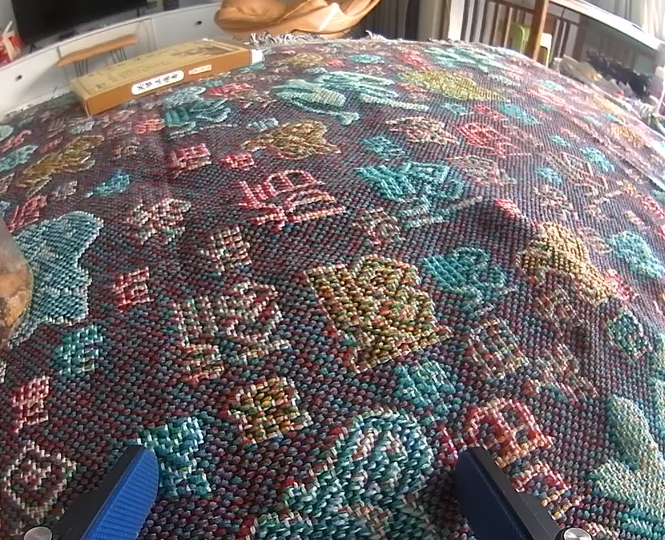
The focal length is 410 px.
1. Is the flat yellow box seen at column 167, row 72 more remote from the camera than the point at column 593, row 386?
Yes.
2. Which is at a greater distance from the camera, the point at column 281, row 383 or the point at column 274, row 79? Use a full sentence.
Of the point at column 281, row 383 and the point at column 274, row 79, the more distant from the viewpoint is the point at column 274, row 79.
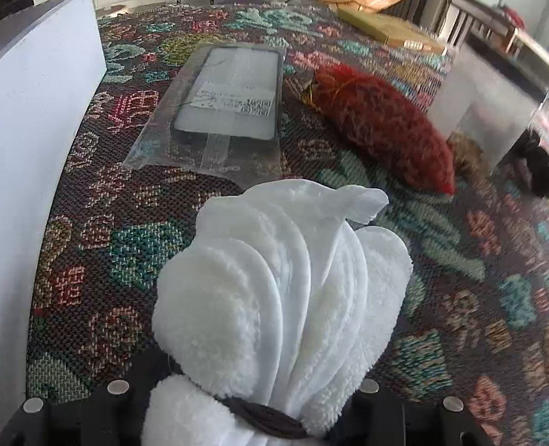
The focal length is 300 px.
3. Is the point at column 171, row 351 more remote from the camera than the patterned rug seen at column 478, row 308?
No.
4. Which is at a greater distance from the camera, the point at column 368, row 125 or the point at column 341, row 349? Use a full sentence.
Of the point at column 368, row 125 and the point at column 341, row 349, the more distant from the viewpoint is the point at column 368, row 125.
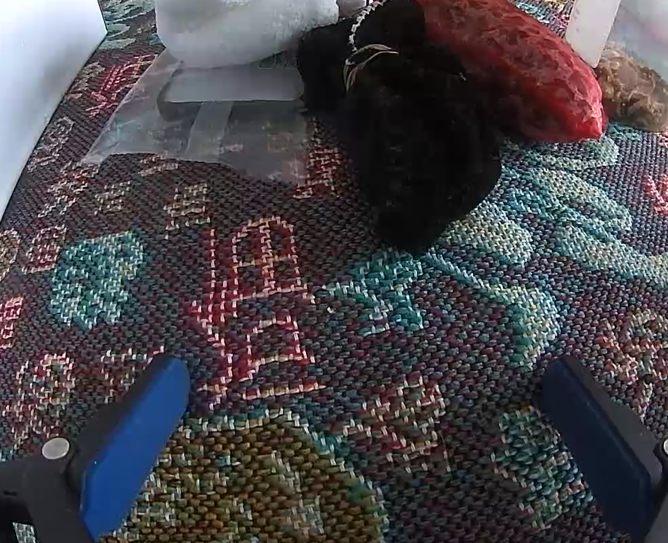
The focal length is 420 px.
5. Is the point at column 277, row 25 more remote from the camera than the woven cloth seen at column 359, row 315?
Yes.
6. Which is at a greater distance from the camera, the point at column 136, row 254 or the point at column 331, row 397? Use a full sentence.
Of the point at column 136, row 254 and the point at column 331, row 397, the more distant from the viewpoint is the point at column 136, row 254.
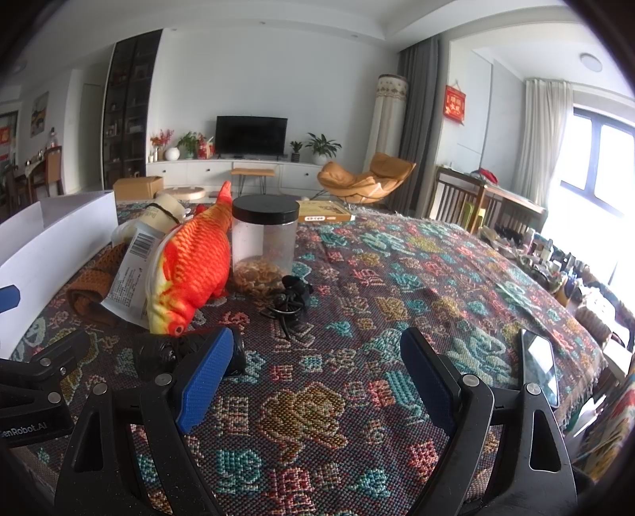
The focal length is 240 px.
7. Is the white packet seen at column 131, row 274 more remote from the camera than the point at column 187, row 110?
No.
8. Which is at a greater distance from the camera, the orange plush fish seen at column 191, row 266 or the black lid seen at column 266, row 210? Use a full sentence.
Of the orange plush fish seen at column 191, row 266 and the black lid seen at column 266, row 210, the more distant from the viewpoint is the black lid.
